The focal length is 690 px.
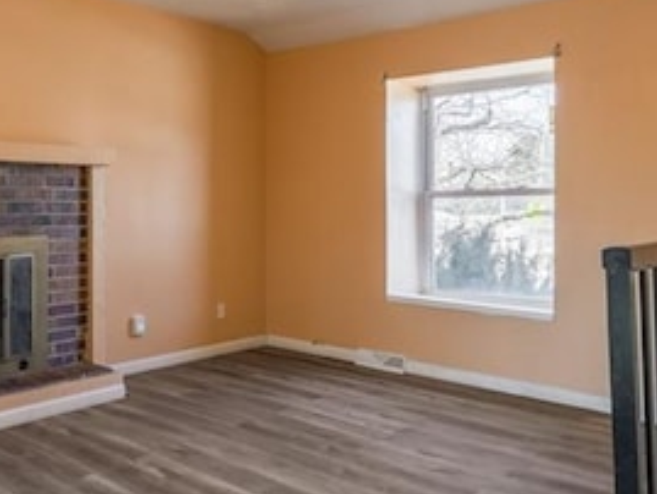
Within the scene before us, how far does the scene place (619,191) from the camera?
4.39 meters

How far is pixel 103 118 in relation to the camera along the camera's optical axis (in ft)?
14.4

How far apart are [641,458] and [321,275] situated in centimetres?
361

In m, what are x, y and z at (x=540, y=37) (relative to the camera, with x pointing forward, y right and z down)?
(4.55, 1.23, -1.28)

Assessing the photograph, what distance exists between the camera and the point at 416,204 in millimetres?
5317

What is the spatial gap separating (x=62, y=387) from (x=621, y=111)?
354 cm

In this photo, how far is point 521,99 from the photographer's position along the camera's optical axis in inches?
192

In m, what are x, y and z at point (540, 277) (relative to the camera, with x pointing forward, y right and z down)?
(4.81, 1.27, 0.18)

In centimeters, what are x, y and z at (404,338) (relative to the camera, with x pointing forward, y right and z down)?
(510, 47, 63)

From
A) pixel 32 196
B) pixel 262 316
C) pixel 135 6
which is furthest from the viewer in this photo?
pixel 262 316

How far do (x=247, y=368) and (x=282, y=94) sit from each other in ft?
7.27

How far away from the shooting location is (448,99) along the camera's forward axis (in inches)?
204

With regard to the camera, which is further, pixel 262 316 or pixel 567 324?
pixel 262 316

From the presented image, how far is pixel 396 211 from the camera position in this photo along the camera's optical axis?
5176 millimetres

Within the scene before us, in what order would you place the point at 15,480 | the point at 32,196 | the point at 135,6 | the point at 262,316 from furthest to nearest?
the point at 262,316, the point at 135,6, the point at 32,196, the point at 15,480

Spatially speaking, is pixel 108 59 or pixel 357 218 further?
pixel 357 218

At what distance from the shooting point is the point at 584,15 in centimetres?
442

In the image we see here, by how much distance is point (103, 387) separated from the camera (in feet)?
13.0

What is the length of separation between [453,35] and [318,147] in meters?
1.25

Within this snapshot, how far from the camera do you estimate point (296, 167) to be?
558 cm

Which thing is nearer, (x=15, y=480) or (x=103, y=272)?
(x=15, y=480)

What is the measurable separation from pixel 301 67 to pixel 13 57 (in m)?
2.39

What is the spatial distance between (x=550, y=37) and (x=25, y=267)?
3442 mm
